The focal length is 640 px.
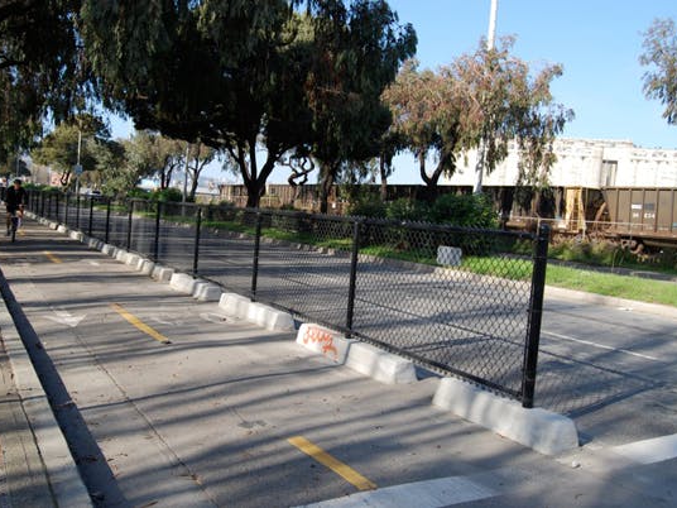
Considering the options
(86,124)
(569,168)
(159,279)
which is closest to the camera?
(159,279)

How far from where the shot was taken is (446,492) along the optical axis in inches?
166

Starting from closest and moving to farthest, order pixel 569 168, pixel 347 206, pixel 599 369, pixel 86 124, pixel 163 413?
pixel 163 413 < pixel 599 369 < pixel 86 124 < pixel 347 206 < pixel 569 168

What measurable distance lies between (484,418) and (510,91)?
22.8m

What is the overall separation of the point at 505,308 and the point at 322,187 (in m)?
34.3

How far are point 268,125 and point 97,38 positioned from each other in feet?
61.2

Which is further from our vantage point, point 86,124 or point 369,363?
point 86,124

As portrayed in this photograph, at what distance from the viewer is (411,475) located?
14.6ft

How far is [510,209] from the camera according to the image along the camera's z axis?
32983mm

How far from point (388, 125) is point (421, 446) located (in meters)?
28.0

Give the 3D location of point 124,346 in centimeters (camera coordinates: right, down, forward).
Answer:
(-256, 111, 756)

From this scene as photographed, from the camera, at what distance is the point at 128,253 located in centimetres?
1587

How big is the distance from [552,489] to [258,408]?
254 centimetres

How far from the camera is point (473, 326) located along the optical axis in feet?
21.0

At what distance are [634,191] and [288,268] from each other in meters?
23.1

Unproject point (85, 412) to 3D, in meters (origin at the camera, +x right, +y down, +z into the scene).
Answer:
(-2.16, 1.35, 5.38)

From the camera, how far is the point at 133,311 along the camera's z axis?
973 centimetres

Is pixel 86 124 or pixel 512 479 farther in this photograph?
pixel 86 124

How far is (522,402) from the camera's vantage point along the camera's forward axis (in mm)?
5273

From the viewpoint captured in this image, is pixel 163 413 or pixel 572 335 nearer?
pixel 163 413

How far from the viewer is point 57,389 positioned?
5955 mm

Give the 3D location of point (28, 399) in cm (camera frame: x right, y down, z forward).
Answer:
(-257, 121, 523)

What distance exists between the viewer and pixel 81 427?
507 centimetres
